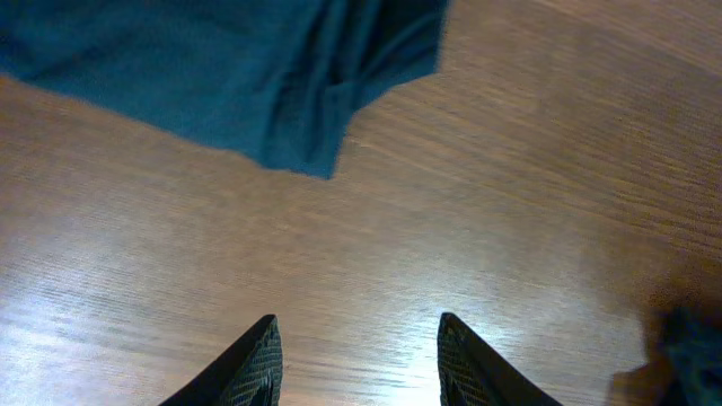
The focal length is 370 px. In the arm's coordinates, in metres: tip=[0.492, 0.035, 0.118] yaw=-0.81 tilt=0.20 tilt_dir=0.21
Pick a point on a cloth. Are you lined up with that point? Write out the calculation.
Cloth: pixel (246, 73)
Where the gripper would land: (338, 200)
Offset right in the image ≈ -0.040 m
Offset up in the image ≈ 0.068 m
Image right, in the arm's axes = (cos(yaw), sin(yaw)) = (cos(-0.81), sin(-0.81)) = (0.689, -0.724)
Image up, in the arm's axes = (-sin(yaw), cos(yaw)) = (0.724, 0.689)
Move = offset right * image right + offset up * image up = -0.040 * (0.689, -0.724) + 0.068 * (0.724, 0.689) = (0.022, 0.076) m
Goal = tip + move = (0.492, 0.035) + (0.022, 0.076) = (0.514, 0.111) m
Length of the move = sqrt(0.022^2 + 0.076^2) = 0.079 m
Lined up (within 0.02 m)? 0.079 >= 0.02, so no
